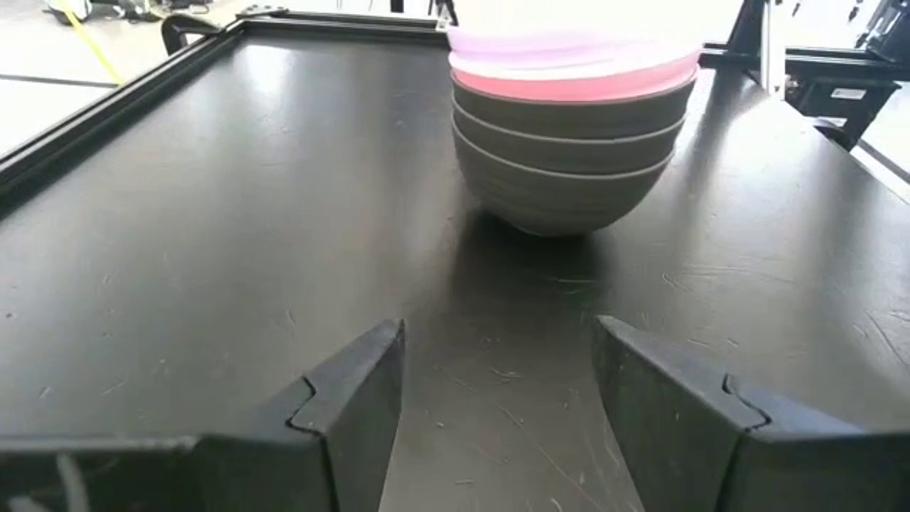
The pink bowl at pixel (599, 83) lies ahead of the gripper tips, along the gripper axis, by 5.6 inches.
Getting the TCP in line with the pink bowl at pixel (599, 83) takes 2.3 inches to the right and 2.4 inches up.
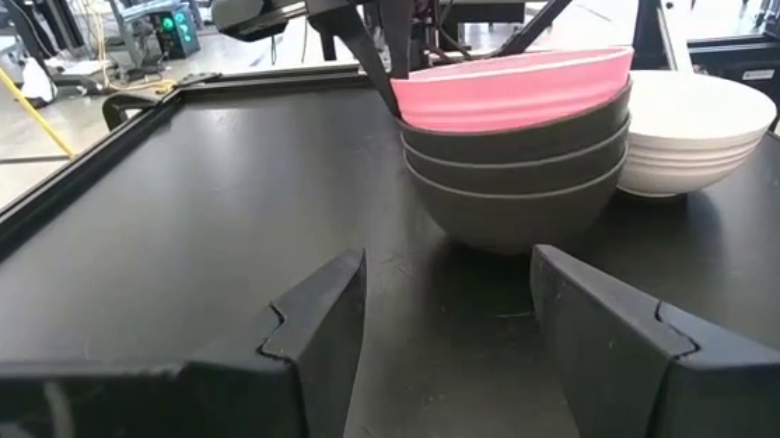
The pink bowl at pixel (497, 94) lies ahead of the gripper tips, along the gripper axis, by 5.8 inches.
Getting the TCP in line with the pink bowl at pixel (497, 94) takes 1.4 inches to the right and 0.8 inches up.
